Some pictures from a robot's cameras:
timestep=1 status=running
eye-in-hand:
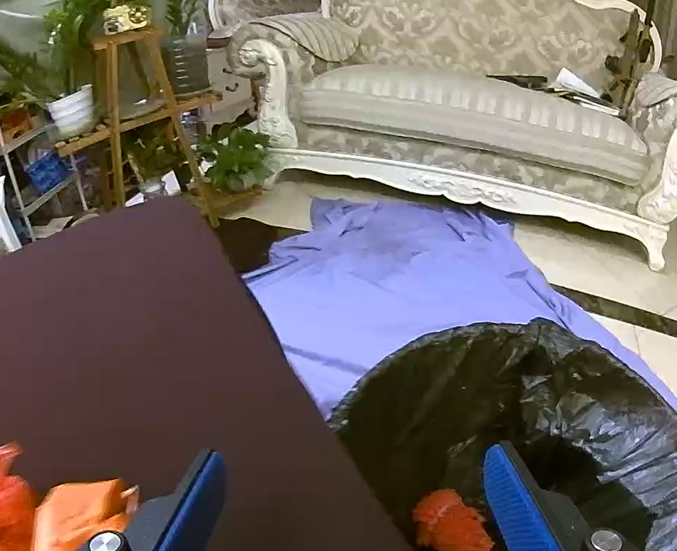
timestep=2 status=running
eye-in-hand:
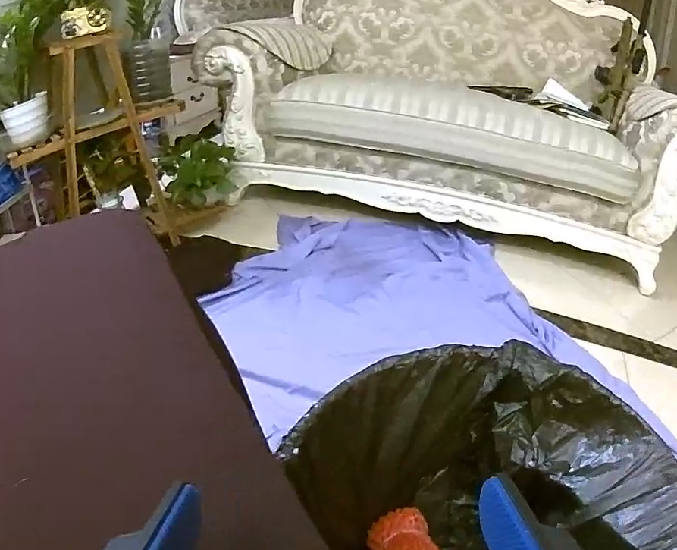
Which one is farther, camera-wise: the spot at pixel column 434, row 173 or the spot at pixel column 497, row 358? The spot at pixel column 434, row 173
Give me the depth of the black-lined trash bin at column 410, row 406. 0.3 m
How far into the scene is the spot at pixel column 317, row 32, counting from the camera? 1.9 m
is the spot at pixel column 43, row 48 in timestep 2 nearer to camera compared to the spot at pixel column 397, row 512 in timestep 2 Nope
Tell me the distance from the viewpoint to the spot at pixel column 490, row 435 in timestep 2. 0.3 m
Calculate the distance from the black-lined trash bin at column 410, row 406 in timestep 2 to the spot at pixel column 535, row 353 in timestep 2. 0.1 m
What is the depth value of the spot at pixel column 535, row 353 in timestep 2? 0.3 m
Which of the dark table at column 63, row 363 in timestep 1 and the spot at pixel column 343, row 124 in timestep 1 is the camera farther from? The spot at pixel column 343, row 124 in timestep 1
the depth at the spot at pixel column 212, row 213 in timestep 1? 1.5 m
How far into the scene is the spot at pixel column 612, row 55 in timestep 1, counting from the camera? 1.5 m
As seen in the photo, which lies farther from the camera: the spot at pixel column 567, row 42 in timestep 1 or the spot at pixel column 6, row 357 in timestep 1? The spot at pixel column 567, row 42 in timestep 1
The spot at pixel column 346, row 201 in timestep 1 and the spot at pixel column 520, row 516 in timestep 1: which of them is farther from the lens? The spot at pixel column 346, row 201 in timestep 1
